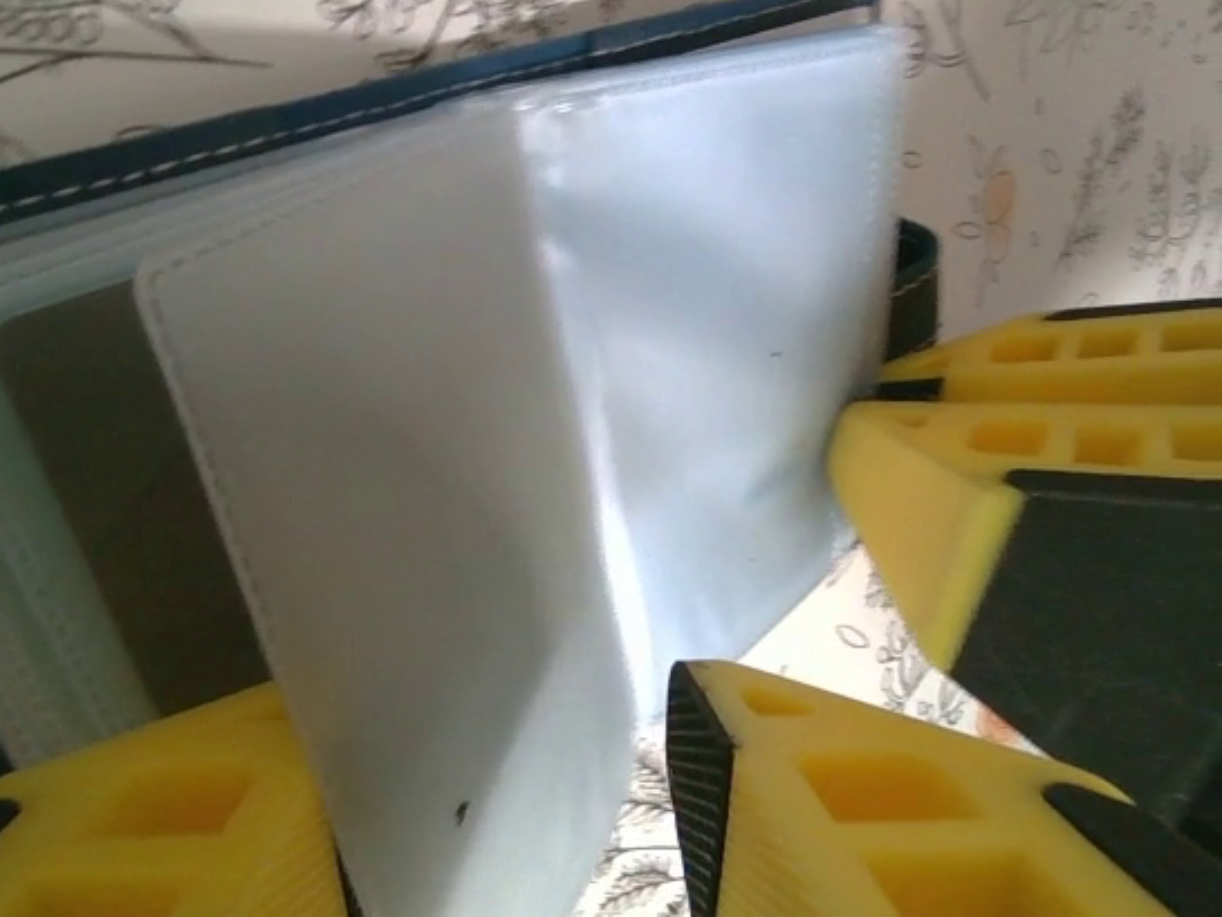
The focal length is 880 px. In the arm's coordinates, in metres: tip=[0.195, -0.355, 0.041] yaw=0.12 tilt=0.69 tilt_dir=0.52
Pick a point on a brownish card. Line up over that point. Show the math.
Brownish card: pixel (68, 413)
Spot straight below the gripper: (508, 685)
Offset right in the picture ≈ -0.039 m
Offset up in the picture ≈ 0.034 m
Picture right, in the arm's axes = (cos(yaw), sin(yaw)) = (cos(0.12), sin(0.12)) = (0.993, 0.120)
Picture up, in the arm's axes = (-sin(yaw), cos(yaw)) = (-0.120, 0.993)
Move = offset right × picture right + offset up × picture up = -0.039 × (0.993, 0.120) + 0.034 × (-0.120, 0.993) = (-0.043, 0.029) m
Goal = tip + move = (0.195, -0.355) + (-0.043, 0.029) = (0.152, -0.326) m
Length of the move = √((-0.043)² + 0.029²) = 0.052 m
Lined up before moving (within 0.02 m)? 0.052 ≥ 0.02, so no
